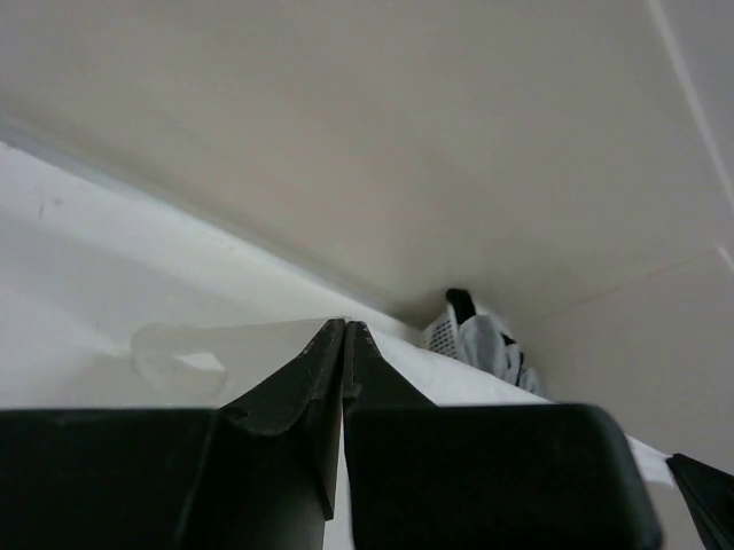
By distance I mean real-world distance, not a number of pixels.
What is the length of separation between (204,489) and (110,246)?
21.49 inches

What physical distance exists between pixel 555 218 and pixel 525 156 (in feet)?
0.49

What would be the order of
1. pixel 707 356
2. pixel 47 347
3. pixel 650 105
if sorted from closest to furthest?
pixel 47 347 < pixel 650 105 < pixel 707 356

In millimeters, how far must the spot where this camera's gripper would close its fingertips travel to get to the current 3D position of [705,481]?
329

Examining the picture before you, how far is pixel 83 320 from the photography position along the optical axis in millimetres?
449

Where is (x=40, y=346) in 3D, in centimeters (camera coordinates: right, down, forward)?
(-29.6, 6.1, 41.2)

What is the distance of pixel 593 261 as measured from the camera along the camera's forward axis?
2.505ft

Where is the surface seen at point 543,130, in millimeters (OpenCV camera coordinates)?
(217, -178, 521)

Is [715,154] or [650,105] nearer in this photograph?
[650,105]

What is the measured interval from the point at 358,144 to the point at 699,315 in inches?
25.49

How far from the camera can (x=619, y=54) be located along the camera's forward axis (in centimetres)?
44.2

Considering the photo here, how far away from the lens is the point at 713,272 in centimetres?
74.4

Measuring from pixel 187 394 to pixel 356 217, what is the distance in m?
0.32

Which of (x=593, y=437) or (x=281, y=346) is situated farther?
(x=281, y=346)

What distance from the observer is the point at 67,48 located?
42.3 cm

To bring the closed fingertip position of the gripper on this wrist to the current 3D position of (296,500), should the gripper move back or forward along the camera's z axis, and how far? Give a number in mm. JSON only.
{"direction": "back", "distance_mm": 89}

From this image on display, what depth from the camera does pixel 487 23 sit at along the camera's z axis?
16.33 inches

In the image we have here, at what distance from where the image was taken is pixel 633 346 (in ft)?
2.63

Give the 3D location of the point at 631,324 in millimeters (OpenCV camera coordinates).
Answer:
(502, 80, 816)

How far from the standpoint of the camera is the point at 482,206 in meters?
0.63

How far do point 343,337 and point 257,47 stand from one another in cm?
39.8

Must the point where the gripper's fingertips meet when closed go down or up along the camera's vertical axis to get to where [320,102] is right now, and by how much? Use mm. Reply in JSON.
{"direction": "up", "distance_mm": 210}

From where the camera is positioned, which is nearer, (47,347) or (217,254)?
(47,347)

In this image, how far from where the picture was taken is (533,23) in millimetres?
415

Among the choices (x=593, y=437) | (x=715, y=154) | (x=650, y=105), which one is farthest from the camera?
(x=715, y=154)

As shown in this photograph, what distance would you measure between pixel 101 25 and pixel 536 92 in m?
0.43

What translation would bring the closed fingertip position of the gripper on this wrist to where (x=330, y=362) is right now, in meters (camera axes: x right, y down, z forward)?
(-0.002, 0.003, -0.044)
